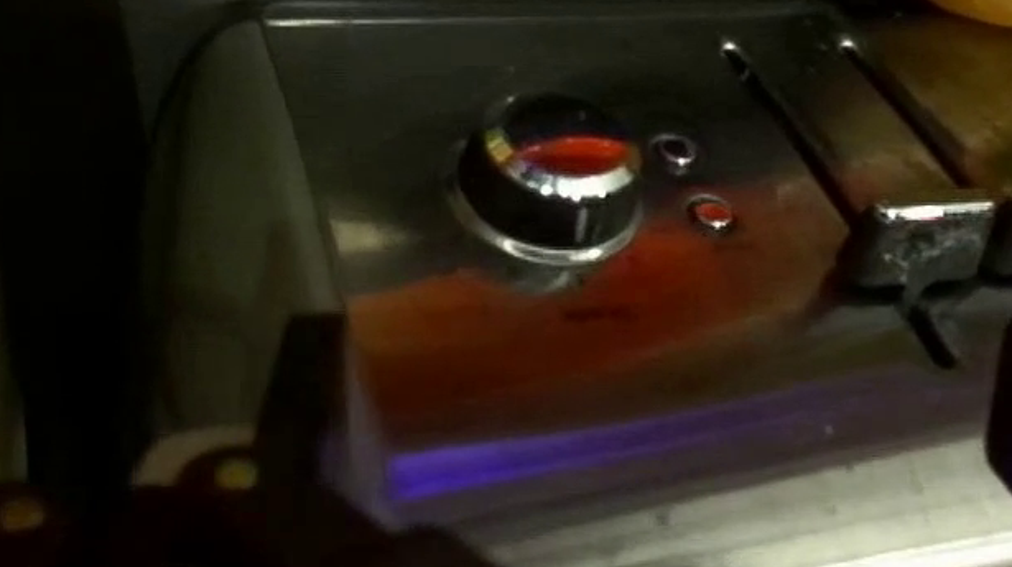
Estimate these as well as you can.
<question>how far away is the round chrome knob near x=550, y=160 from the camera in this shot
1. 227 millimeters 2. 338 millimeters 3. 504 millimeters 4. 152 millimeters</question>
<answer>1.</answer>
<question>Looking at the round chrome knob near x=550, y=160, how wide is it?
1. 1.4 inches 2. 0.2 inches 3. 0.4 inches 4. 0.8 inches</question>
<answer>1.</answer>
